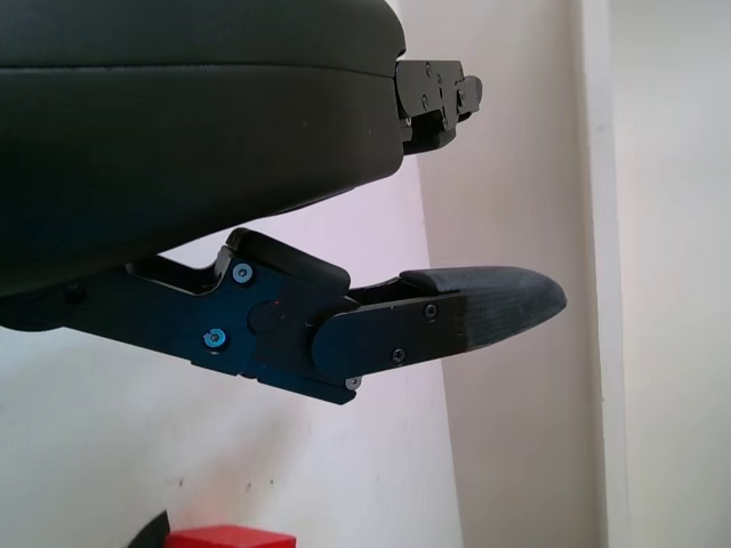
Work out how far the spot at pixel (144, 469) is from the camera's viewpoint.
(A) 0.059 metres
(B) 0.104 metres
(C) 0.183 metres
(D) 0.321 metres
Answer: (C)
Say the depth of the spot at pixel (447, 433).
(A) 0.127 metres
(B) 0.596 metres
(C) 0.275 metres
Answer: (B)
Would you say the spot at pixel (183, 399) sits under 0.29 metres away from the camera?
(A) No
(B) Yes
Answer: (B)
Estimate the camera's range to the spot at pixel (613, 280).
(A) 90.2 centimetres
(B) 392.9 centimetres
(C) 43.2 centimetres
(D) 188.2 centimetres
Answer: (C)
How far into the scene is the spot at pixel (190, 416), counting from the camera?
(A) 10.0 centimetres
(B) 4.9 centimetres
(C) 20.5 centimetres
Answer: (C)
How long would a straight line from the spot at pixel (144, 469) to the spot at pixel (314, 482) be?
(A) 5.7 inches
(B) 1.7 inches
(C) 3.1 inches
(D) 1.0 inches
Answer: (A)
